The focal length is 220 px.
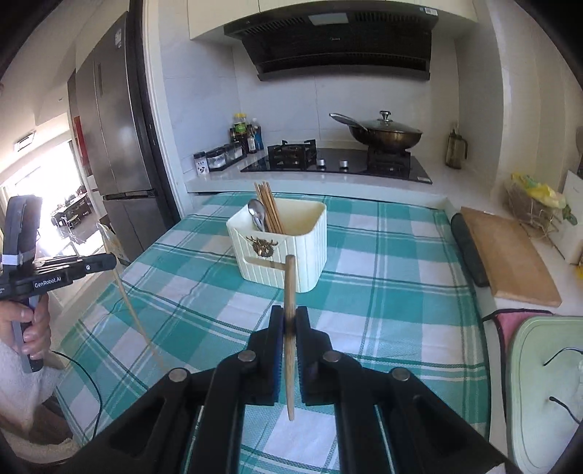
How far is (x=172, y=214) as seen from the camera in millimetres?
945

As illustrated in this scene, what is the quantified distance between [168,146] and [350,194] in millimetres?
734

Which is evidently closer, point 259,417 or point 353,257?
point 259,417

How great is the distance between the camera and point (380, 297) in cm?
37.0

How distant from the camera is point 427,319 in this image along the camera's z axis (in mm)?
311

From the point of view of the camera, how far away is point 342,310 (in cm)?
36.1

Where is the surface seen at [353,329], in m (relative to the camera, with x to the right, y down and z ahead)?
(0.104, 0.121, 0.328)

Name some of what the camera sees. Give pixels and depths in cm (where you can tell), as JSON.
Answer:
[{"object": "wooden cutting board", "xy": [506, 252]}, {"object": "green mat", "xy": [539, 382]}, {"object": "dark roll", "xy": [468, 247], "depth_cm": 36.2}, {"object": "fridge", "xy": [117, 153], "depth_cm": 86.5}]

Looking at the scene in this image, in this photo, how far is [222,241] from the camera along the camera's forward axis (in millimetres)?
569

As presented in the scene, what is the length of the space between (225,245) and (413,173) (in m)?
0.693

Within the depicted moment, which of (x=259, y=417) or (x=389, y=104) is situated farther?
(x=389, y=104)

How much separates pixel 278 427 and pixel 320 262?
289mm

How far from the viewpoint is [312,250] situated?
0.354 m

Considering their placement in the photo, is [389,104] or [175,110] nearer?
[175,110]

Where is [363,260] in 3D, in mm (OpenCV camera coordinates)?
(159, 17, 454)

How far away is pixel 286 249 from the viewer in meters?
0.349

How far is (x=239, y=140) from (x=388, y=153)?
787 mm

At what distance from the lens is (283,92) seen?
101.2cm
